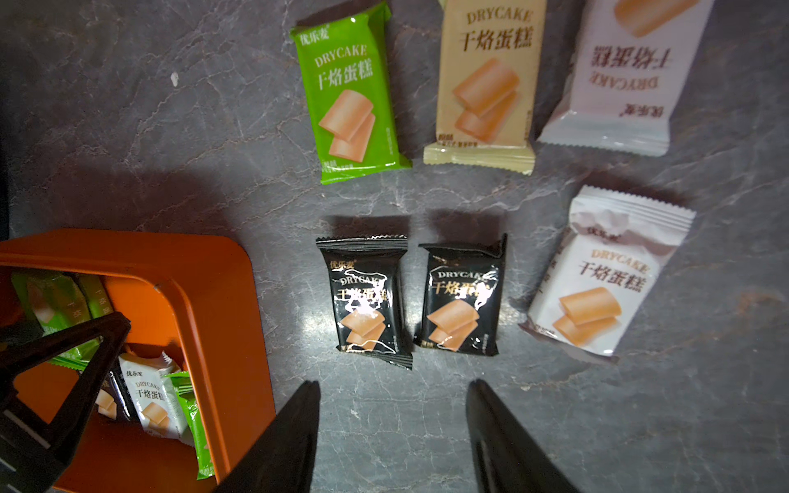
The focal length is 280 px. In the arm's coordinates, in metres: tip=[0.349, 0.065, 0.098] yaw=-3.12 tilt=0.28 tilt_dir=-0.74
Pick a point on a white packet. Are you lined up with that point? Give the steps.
White packet: pixel (626, 233)
Where the gripper would land: (419, 286)
Gap right in the image ≈ 0.104 m
Gap up in the image ≈ 0.040 m
Image right, in the arm's axes = (cos(yaw), sin(yaw)) = (cos(-3.12), sin(-3.12)) = (-1.000, -0.022)
Image up, in the arm's axes = (-sin(yaw), cos(yaw)) = (0.022, -1.000)
Move = gap right · image right + gap up · image up = 0.104 · (-1.000, -0.022) + 0.040 · (0.022, -1.000) = (-0.103, -0.042) m
Goal = tip + move = (0.349, 0.065) + (-0.103, -0.042) = (0.246, 0.023) m
Distance to move = √((-0.103)² + (-0.042)²) = 0.111 m
Lined up (within 0.02 m)? 0.111 ≥ 0.02, so no
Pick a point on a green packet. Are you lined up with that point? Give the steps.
Green packet: pixel (341, 48)
Where the gripper would land: (419, 286)
Gap right in the image ≈ -0.039 m
Gap up in the image ≈ 0.122 m
Image right, in the arm's axes = (cos(yaw), sin(yaw)) = (cos(-3.12), sin(-3.12)) = (-1.000, -0.022)
Image up, in the arm's axes = (-sin(yaw), cos(yaw)) = (0.022, -1.000)
Move = gap right · image right + gap up · image up = -0.039 · (-1.000, -0.022) + 0.122 · (0.022, -1.000) = (0.042, -0.121) m
Goal = tip + move = (0.349, 0.065) + (0.042, -0.121) = (0.391, -0.056) m
Distance to move = √(0.042² + (-0.121)²) = 0.128 m
Lined up (within 0.02 m)? 0.128 ≥ 0.02, so no
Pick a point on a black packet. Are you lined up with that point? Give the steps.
Black packet: pixel (464, 283)
Where the gripper would land: (419, 286)
Gap right in the image ≈ 0.026 m
Gap up in the image ≈ 0.011 m
Image right, in the arm's axes = (cos(yaw), sin(yaw)) = (cos(-3.12), sin(-3.12)) = (-1.000, -0.022)
Image up, in the arm's axes = (-sin(yaw), cos(yaw)) = (0.022, -1.000)
Move = gap right · image right + gap up · image up = 0.026 · (-1.000, -0.022) + 0.011 · (0.022, -1.000) = (-0.026, -0.012) m
Goal = tip + move = (0.349, 0.065) + (-0.026, -0.012) = (0.323, 0.053) m
Distance to move = √((-0.026)² + (-0.012)²) = 0.029 m
Lined up (within 0.02 m)? 0.029 ≥ 0.02, so no
